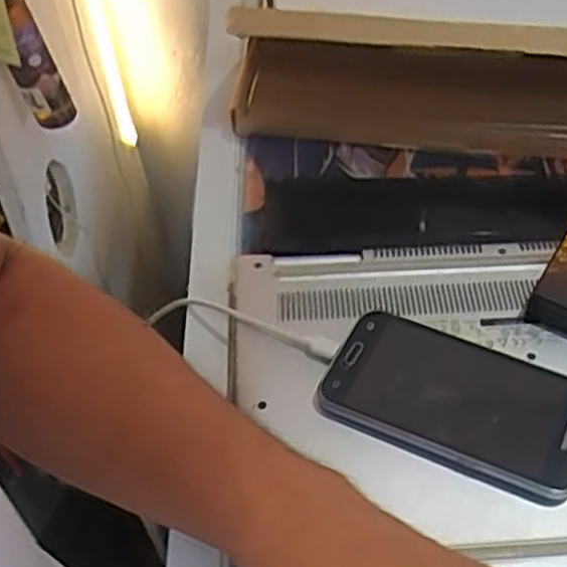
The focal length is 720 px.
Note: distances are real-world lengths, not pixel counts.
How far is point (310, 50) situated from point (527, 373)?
0.953ft

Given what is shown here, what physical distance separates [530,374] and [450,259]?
89mm

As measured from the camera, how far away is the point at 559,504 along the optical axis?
1.001 feet

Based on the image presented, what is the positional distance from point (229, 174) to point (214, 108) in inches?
2.10

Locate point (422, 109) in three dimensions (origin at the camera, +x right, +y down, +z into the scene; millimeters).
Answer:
(96, -115, 511)

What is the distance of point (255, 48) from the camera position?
0.539m

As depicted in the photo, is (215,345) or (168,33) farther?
(168,33)

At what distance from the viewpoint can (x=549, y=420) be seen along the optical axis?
0.326 m

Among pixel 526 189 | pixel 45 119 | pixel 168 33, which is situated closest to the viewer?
pixel 526 189

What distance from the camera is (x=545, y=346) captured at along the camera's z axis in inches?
14.44

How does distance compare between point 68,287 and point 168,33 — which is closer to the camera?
point 68,287

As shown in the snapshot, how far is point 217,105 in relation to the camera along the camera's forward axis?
1.729 ft

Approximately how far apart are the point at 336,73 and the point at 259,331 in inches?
8.83

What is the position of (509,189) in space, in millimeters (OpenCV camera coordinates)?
(148, -60, 478)

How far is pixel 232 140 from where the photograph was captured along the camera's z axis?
0.514 metres

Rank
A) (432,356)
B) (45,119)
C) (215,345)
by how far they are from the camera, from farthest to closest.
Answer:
1. (45,119)
2. (215,345)
3. (432,356)

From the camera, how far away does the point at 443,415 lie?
0.335 meters

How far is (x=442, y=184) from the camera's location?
0.488 metres

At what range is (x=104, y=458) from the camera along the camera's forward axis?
0.922 feet

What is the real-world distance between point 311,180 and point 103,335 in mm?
212

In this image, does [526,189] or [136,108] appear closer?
[526,189]

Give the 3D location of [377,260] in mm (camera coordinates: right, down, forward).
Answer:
(54, -12, 415)

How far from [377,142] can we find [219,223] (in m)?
0.126
